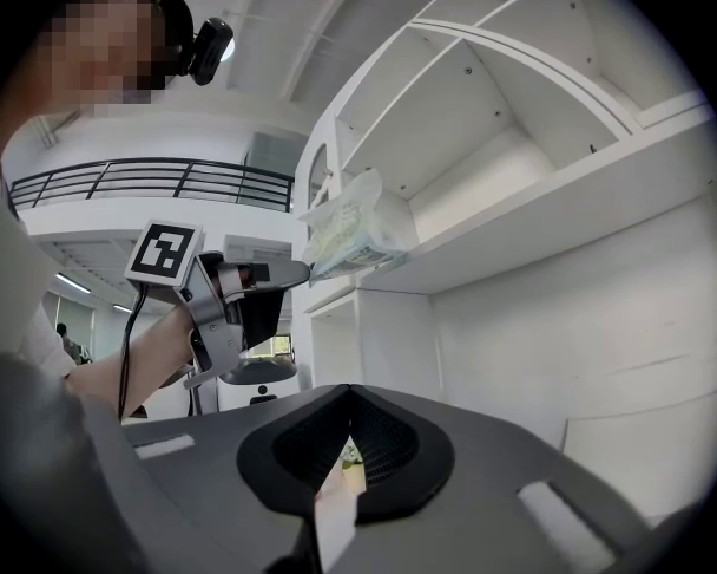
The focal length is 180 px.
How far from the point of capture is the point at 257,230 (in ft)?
6.217

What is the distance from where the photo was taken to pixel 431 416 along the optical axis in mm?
64

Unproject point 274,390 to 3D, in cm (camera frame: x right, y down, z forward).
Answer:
(-48.3, 59.5, 87.9)

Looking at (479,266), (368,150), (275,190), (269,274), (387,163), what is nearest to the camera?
(269,274)

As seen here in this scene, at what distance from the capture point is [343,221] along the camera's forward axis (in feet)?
0.690

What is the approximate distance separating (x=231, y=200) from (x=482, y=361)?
3.091m

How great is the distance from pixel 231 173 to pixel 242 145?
0.846m

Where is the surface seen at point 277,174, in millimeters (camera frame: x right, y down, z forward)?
(-1294, -1837, 2469)

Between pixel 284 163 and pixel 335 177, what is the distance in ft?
11.536

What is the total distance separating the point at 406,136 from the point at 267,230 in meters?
2.062

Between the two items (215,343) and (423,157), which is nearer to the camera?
(215,343)

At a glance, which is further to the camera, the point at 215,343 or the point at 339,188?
the point at 339,188

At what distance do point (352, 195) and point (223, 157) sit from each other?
11.921 ft

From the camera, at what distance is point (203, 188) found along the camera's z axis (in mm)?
1872

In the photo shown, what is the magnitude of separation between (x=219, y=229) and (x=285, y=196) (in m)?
1.165

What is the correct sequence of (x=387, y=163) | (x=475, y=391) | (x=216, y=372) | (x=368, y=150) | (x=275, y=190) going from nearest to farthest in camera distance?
(x=216, y=372) < (x=475, y=391) < (x=368, y=150) < (x=387, y=163) < (x=275, y=190)

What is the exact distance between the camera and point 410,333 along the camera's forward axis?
379 millimetres

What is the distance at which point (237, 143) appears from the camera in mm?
2369

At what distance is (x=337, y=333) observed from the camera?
576 millimetres

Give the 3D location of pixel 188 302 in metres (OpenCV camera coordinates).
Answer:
(-0.141, 0.013, 0.113)

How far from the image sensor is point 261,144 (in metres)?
2.617

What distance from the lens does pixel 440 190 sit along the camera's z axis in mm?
451
